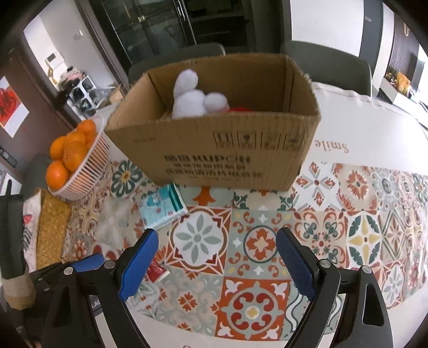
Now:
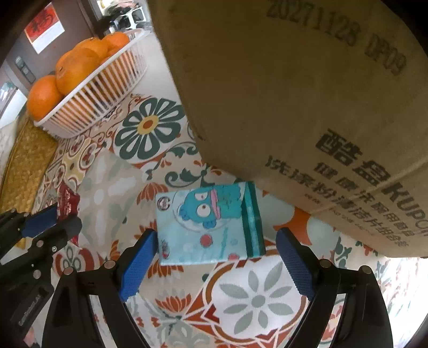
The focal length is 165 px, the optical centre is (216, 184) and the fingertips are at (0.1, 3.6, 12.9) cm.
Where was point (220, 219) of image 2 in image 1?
[162, 200]
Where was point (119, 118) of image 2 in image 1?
[109, 177]
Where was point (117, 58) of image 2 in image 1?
[96, 143]
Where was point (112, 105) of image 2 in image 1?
[101, 171]
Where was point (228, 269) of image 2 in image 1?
[177, 225]
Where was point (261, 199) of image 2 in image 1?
[183, 189]
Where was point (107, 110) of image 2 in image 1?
[100, 175]
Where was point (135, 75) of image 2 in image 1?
[108, 148]
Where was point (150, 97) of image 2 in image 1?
[122, 160]
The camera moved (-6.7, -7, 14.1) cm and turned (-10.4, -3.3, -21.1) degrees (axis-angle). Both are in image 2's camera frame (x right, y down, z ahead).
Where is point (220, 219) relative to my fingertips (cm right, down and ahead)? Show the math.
Same point in image 1: (162, 200)
Lens distortion: small
Corrected for the turn = (162, 200) rotated by (10.4, 3.3, 21.1) degrees = (175, 152)
Parallax in y = 152 - 219 = -67 px
Pixels from centre = 152 - 184 = -32 px
Depth = (focal length * move down - pixels from centre * move ahead) / parallax = (165 * (-7) - (-32) * 14.1) / (-67) = (-1155 - (-451.2)) / (-67) = -703.8 / (-67) = 10.5 cm
Right of the camera = (x - centre x) * depth / focal length = (220 - 216) * 10.5 / 165 = 0.3 cm
Down from the camera = (y - centre y) * depth / focal length = (219 - 184) * 10.5 / 165 = 2.2 cm
Offset = (right, down, depth) - fingertips = (0.3, 2.2, 10.5) - (0.1, 3.6, 12.9) = (0.2, -1.4, -2.4) cm
Would the fingertips close on that exact spot? no
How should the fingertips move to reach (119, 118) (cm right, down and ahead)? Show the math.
Same point in image 1: (109, 177)
Lens distortion: too large to triangulate
Estimated depth ≈ 18.7 cm
Right of the camera ≈ -13.4 cm
Down from the camera ≈ -9.2 cm
Offset = (right, down, depth) - fingertips = (-13.4, -9.2, 18.7) - (0.1, 3.6, 12.9) = (-13.5, -12.8, 5.8) cm
Would the fingertips close on that exact spot? no
